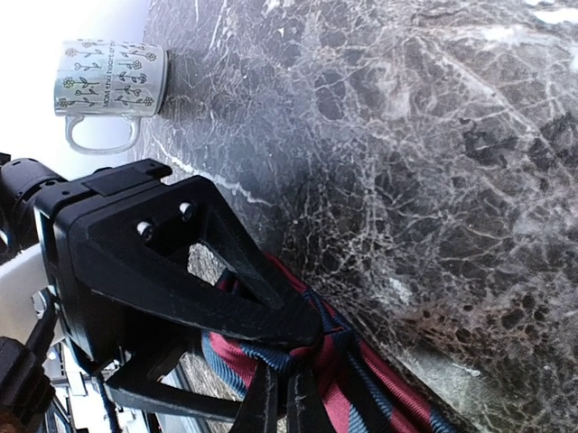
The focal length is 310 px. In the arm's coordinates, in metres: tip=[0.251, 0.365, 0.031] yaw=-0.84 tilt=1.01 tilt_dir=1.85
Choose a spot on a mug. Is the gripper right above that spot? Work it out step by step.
Mug: pixel (105, 77)
Where the gripper would land: (331, 354)
Offset right in the image ≈ -0.234 m
Offset up in the image ≈ 0.180 m
Image right, in the arm's axes = (cos(yaw), sin(yaw)) = (cos(-0.84), sin(-0.84)) = (0.667, -0.745)
Image up, in the arm's axes = (-sin(yaw), cos(yaw)) = (0.745, 0.667)
Move = offset right · image right + offset up · image up = -0.234 · (0.667, -0.745) + 0.180 · (0.745, 0.667) = (-0.022, 0.294) m
Target = tip + move = (0.251, 0.365) + (-0.022, 0.294) = (0.229, 0.659) m
Distance to move = √((-0.022)² + 0.294²) = 0.295 m
Lined up (within 0.02 m)? 0.295 ≥ 0.02, so no
